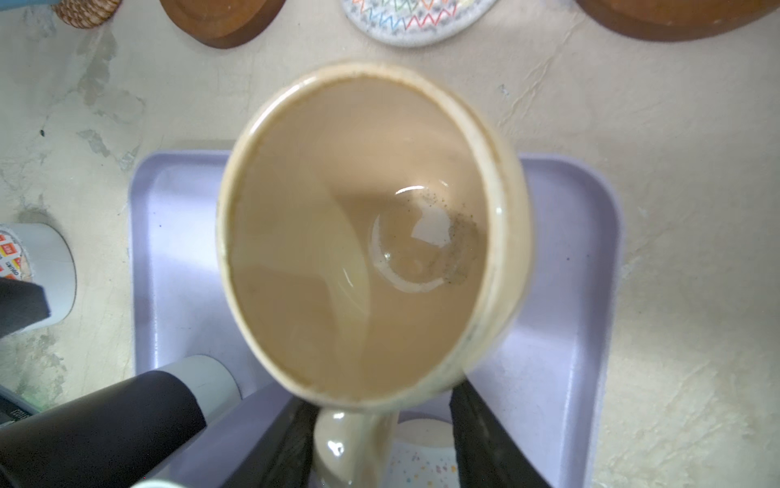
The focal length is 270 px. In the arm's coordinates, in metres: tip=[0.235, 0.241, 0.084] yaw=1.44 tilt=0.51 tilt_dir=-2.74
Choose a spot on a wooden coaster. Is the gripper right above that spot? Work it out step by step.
Wooden coaster: at (223, 22)
Spot straight below the gripper: (420, 328)
Offset right in the image ≈ -0.127 m
Offset up in the image ≈ 0.180 m
Image right, in the arm's axes = (cos(yaw), sin(yaw)) = (cos(1.44), sin(1.44)) = (0.130, 0.991)
Image up, in the arm's axes = (-sin(yaw), cos(yaw)) = (-0.991, 0.130)
Move = offset right × image right + offset up × image up = -0.127 × (0.130, 0.991) + 0.180 × (-0.991, 0.130) = (-0.195, -0.102) m
Goal = tip + move = (0.235, 0.241) + (-0.195, -0.102) = (0.040, 0.139) m
Length of the move = √((-0.195)² + (-0.102)²) = 0.220 m
Lined up (within 0.02 m)? 0.220 ≥ 0.02, so no
